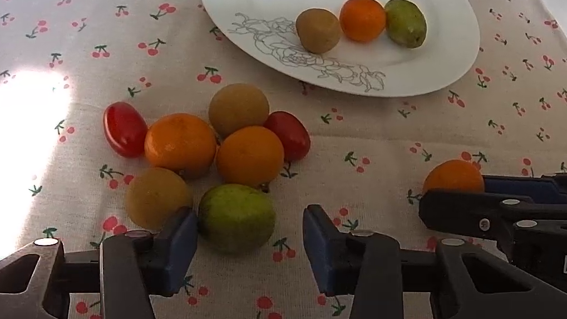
Q: In the image, which direction should the orange at pixel (453,176) be nudged to increase its distance from the brown kiwi, left or right?
A: right
Q: To correct an aim that landed on the brown kiwi when the orange at pixel (453,176) was the target, which way in the image should it move, right or left?
A: right
Q: If the robot kept only the right half of the image, would the green fruit at pixel (407,21) still be visible?
A: yes
Q: If the photo is rotated 90 degrees clockwise, which ends up farther right: the green fruit at pixel (407,21) or the orange at pixel (453,176)?
A: the green fruit
Q: Would a gripper entering from the left border of the photo reach the green fruit at pixel (407,21) sooner than one entering from the right border?
A: no
